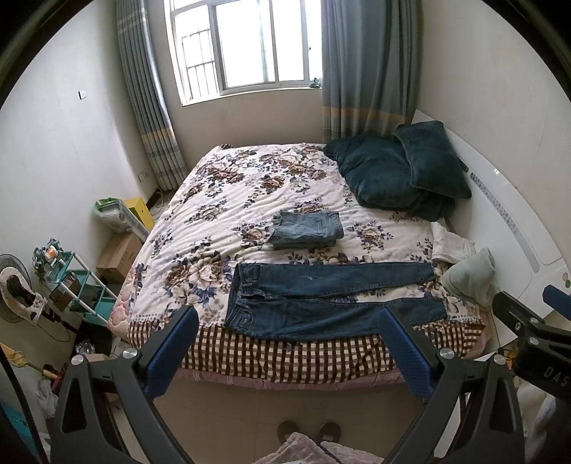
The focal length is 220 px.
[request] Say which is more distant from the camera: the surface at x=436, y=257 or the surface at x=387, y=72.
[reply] the surface at x=387, y=72
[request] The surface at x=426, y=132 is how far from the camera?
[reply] 108 centimeters
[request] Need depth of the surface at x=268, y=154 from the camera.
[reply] 165 centimeters
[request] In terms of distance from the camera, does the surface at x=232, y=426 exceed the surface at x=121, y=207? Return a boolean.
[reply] false
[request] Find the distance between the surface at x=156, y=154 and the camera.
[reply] 191 centimeters
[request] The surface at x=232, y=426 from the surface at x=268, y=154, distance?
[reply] 185 centimeters
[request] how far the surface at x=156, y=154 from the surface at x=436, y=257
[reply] 257 centimeters
